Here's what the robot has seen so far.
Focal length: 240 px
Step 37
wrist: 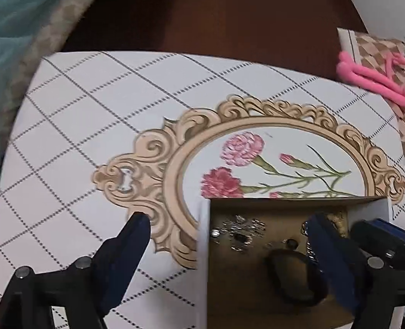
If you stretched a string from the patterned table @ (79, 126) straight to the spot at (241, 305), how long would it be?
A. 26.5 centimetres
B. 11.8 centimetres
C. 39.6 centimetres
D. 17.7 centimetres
A
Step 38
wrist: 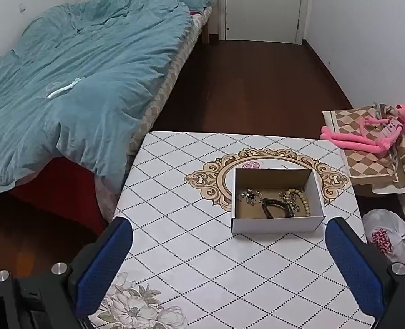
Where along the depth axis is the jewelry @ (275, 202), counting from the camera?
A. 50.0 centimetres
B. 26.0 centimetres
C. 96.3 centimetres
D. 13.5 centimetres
A
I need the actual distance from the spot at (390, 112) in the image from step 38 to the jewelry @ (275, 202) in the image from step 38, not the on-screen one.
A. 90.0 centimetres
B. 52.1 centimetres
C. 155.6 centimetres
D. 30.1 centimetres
A
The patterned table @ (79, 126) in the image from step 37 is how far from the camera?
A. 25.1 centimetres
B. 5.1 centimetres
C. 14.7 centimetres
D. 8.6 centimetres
A
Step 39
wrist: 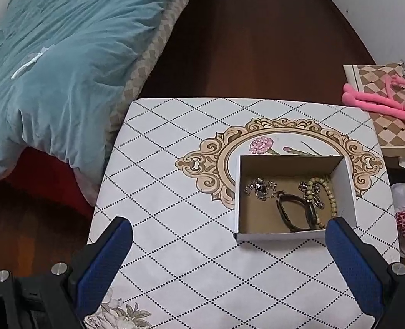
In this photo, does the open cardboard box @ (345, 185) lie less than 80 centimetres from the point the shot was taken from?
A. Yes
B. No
A
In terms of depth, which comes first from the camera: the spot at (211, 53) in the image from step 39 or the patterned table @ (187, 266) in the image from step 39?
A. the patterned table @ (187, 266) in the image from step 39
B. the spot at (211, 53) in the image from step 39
A
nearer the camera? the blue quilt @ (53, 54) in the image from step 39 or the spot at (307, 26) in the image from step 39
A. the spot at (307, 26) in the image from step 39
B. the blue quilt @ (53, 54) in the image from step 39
B
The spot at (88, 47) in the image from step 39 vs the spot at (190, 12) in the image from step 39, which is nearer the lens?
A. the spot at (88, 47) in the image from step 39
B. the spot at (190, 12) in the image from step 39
A
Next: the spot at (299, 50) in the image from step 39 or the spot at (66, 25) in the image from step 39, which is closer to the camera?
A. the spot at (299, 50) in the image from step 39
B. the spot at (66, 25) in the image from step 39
B
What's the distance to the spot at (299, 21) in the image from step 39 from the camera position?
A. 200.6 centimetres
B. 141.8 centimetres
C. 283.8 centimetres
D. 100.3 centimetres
B
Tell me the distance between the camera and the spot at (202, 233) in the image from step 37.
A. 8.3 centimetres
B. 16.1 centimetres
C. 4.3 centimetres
B
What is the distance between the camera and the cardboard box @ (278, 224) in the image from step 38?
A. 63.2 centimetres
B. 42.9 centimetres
B
